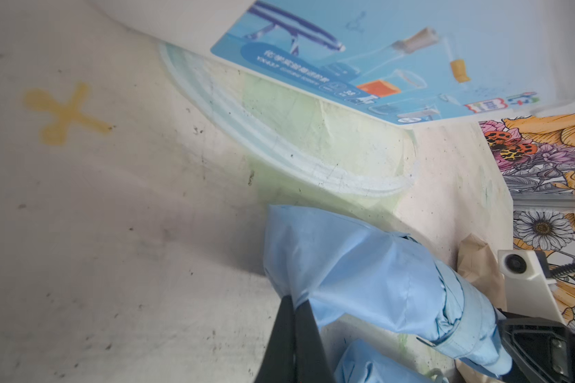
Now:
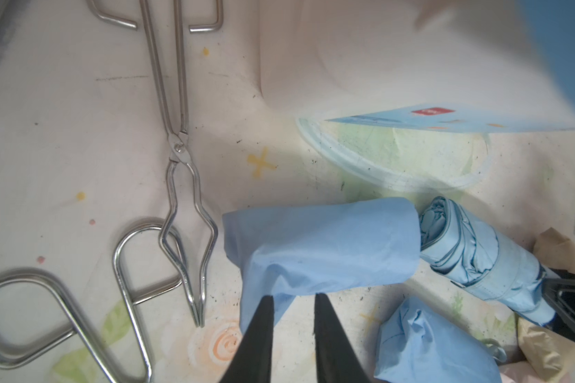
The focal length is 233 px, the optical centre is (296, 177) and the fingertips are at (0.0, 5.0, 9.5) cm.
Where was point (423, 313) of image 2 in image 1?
[375, 367]
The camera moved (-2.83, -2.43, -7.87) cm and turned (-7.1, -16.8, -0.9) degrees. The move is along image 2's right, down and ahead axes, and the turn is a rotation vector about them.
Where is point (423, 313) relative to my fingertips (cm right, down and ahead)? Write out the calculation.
In image 1: (375, 367)
Lens distortion: small
Corrected for the turn = (375, 367) rotated by (7.1, 16.8, 0.9) degrees = (446, 348)
Disparity in y = 348 - 313 = 35 px
Pixels from centre = 348 - 177 = 171 px
Depth = (focal length * move down - pixels from centre * move ahead) / disparity = (233 * (-2.43) - 171 * (-7.87)) / 35 = (-566.19 - (-1345.77)) / 35 = 779.58 / 35 = 22.3 cm
Right of the camera: about 12.1 cm
Down from the camera: about 12.1 cm
From the fingertips = (right, down, depth) - fingertips = (12.1, 12.1, 22.3) - (0.0, 5.0, 9.5) = (12.1, 7.1, 12.8) cm
Would the fingertips close on that exact spot? no
